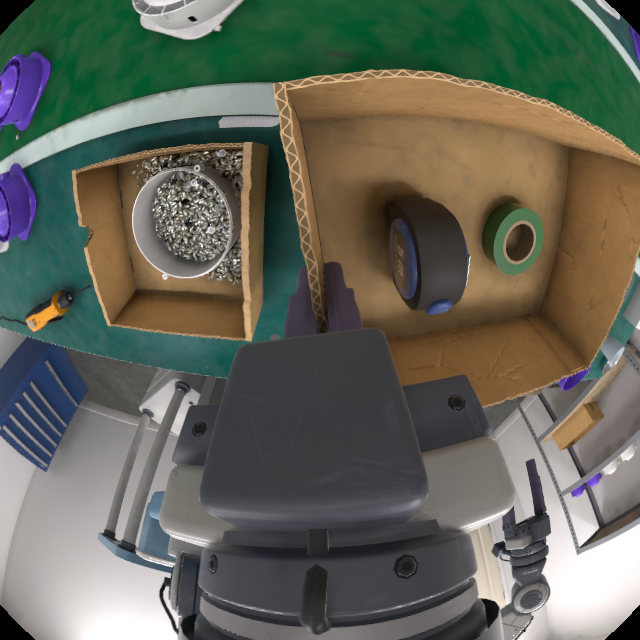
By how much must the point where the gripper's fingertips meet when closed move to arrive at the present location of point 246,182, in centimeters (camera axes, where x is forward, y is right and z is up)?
(2.4, -6.3, 8.6)

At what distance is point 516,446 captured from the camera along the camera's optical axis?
6.246 feet

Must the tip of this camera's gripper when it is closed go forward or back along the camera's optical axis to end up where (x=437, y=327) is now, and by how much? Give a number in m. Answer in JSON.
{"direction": "forward", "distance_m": 0.074}

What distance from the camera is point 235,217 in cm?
24.6

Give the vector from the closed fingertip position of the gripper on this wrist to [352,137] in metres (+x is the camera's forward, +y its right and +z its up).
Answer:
(-0.023, 0.021, 0.094)

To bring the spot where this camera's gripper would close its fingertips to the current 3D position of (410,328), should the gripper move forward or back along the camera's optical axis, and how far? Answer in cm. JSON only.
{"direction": "forward", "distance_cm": 7.4}

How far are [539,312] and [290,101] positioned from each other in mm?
325

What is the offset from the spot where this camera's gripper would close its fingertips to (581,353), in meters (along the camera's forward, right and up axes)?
(-0.001, 0.266, -0.063)

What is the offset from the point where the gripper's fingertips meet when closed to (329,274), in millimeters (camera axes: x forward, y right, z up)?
(-20, 5, -3)

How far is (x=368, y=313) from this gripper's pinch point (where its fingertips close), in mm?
79

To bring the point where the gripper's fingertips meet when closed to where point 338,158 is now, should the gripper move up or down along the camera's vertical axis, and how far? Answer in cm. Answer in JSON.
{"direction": "up", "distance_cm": 8.1}

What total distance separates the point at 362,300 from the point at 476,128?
0.175 m

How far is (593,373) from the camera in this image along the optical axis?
54.9cm

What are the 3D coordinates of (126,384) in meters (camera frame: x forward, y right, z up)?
(1.649, -1.579, -0.526)

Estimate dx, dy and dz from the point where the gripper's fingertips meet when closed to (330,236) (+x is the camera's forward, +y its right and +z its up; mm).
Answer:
(20, 7, 33)

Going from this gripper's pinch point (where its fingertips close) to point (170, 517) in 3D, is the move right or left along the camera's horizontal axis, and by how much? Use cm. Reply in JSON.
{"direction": "left", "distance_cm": 3.4}

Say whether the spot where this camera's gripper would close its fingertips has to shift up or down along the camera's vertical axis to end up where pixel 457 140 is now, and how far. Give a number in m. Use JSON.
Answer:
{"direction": "up", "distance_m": 0.103}

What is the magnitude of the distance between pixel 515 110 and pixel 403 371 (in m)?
0.205

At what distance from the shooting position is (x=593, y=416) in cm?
95.9

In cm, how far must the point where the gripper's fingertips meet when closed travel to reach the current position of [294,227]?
15.5
